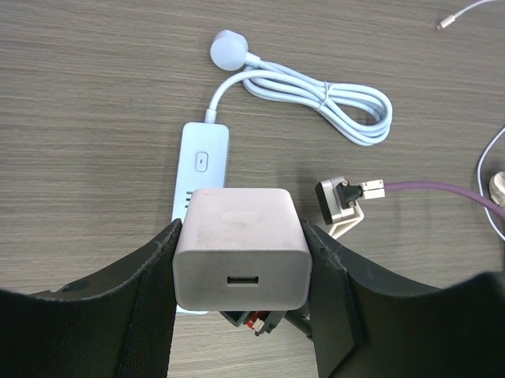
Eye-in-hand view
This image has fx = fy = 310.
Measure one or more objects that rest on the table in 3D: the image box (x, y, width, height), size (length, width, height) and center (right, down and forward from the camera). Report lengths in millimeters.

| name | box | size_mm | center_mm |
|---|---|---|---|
| white usb cable | [205, 31, 188, 115] | [201, 85, 35] | [55, -99, 331] |

